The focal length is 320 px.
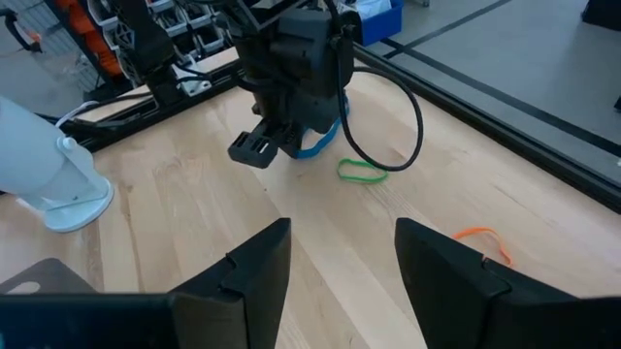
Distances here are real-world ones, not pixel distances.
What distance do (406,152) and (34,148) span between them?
1.564 ft

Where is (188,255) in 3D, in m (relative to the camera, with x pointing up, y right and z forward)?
(-0.100, -0.156, 0.397)

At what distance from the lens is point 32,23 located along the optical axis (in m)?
2.083

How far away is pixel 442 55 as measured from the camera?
2.117m

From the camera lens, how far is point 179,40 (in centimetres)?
195.0

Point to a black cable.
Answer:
(419, 126)

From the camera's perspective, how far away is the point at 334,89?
0.314m

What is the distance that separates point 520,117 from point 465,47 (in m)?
0.770

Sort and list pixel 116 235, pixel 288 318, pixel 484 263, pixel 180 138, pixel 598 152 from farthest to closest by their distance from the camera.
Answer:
1. pixel 598 152
2. pixel 180 138
3. pixel 116 235
4. pixel 288 318
5. pixel 484 263

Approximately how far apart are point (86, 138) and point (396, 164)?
0.552m

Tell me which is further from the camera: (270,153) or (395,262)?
(270,153)

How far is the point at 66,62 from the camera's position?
2665 millimetres

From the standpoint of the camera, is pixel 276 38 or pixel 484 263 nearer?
pixel 484 263

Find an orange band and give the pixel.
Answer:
(482,237)

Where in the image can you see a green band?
(361,172)

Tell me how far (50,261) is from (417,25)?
271.2 centimetres

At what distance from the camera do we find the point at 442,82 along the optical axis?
1.925 m

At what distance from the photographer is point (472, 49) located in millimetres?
2100

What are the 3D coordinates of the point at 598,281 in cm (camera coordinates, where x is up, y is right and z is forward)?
(-9.8, 26.8, 29.3)

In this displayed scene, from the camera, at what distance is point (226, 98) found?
630 mm
